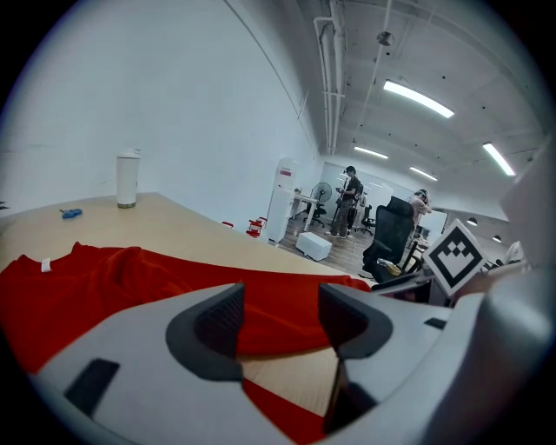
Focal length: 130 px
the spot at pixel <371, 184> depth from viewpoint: 156.5 inches
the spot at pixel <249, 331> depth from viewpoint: 4.5 inches
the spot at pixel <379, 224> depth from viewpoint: 46.2 inches
